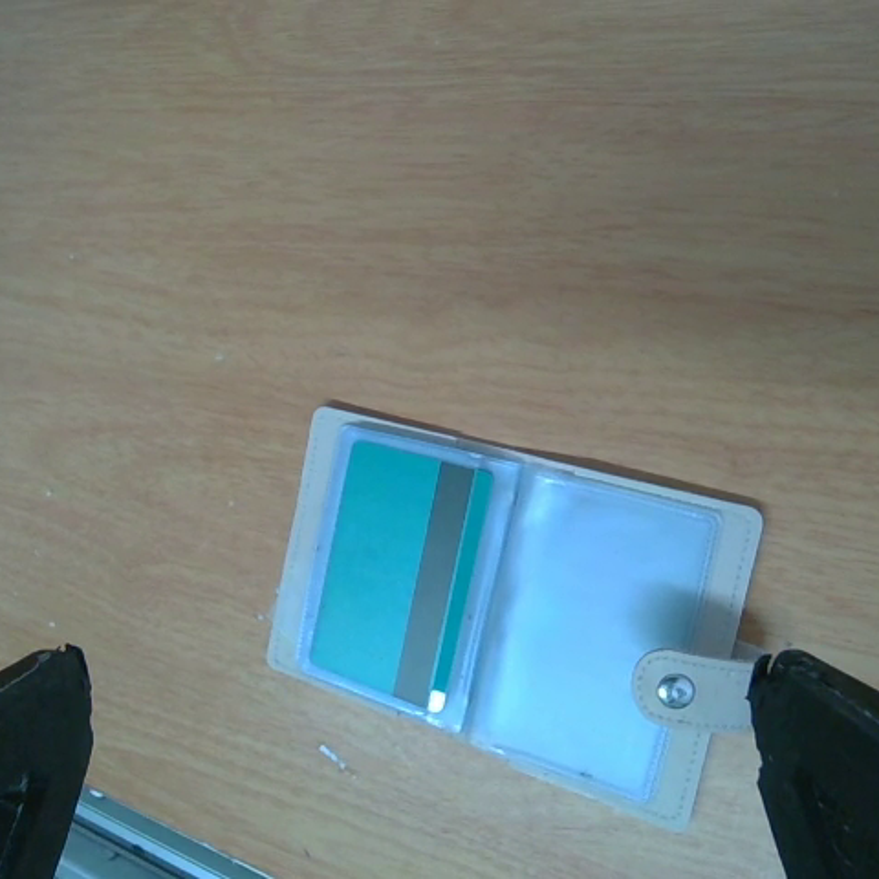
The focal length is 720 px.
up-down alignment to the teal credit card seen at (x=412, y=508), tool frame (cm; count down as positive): 6
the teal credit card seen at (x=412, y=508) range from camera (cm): 25
